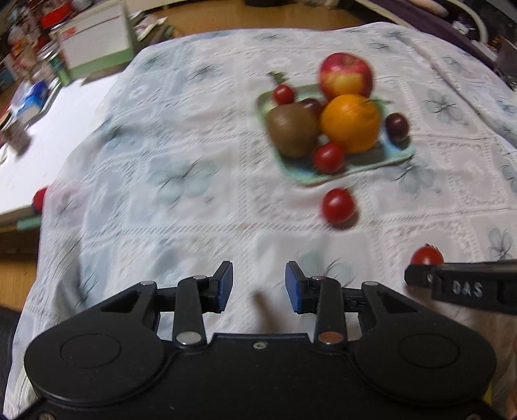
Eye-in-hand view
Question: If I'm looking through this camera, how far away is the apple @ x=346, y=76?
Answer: Approximately 24.0 cm.

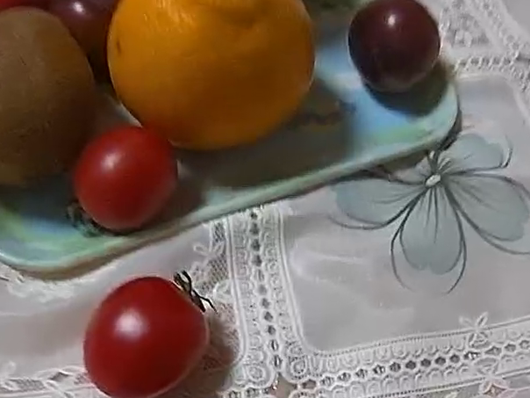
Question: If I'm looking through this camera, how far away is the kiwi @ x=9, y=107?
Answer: Approximately 19.5 cm.

